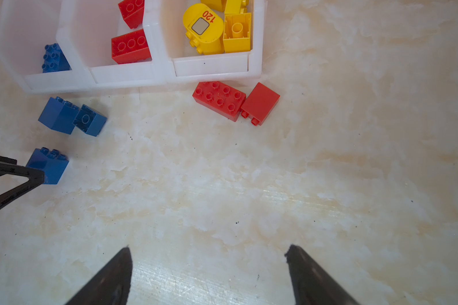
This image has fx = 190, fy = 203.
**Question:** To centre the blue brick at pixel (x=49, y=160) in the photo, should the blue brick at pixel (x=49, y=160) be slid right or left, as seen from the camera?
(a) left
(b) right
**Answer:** (b)

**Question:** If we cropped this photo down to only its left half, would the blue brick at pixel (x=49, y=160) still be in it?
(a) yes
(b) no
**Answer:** (a)

